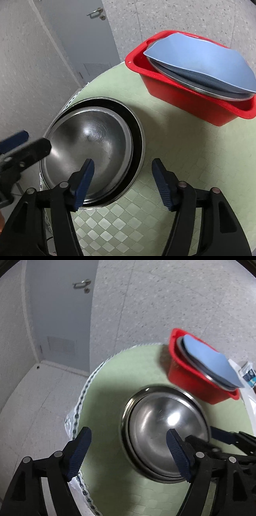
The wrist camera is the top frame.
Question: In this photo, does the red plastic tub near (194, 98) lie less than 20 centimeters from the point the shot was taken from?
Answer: Yes.

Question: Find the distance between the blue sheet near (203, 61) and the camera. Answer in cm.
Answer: About 17.9 centimeters.

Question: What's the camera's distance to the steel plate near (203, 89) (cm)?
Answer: Roughly 11.0 centimeters from the viewpoint.

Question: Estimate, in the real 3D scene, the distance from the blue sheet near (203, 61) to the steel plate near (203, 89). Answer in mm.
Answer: I get 130 millimeters.

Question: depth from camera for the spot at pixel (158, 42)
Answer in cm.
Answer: About 17.6 centimeters from the camera.

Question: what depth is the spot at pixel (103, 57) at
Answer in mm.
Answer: Close to 1251 millimeters.

